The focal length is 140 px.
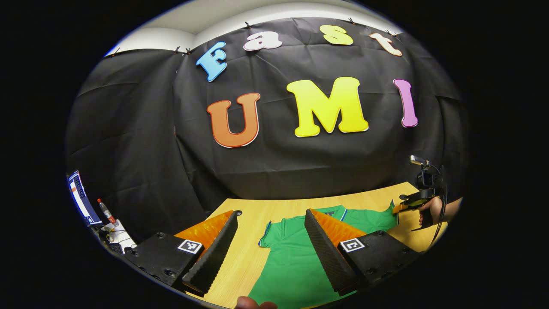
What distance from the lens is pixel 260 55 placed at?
0.541m

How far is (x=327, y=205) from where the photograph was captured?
52.9 cm

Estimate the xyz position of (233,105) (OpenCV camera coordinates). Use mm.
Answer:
(-202, -296, 629)

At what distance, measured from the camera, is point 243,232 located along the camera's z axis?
43.0 centimetres

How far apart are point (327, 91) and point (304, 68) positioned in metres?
0.171

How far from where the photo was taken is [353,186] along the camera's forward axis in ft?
1.886

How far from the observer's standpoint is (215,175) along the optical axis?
28.31 inches

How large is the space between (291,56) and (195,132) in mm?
691

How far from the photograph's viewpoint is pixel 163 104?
59.3 cm

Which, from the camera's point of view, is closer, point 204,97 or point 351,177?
point 351,177

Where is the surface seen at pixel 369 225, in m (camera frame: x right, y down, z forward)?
(0.333, 0.271, 0.328)

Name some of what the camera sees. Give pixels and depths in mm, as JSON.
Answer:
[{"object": "wooden table", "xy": [257, 214], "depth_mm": 550}]

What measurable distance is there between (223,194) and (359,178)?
75.8cm

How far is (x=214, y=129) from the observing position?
670mm

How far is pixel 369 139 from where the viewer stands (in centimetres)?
49.8

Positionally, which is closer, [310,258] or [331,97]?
[310,258]

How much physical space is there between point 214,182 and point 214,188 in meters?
0.049

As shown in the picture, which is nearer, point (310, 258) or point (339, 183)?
point (310, 258)
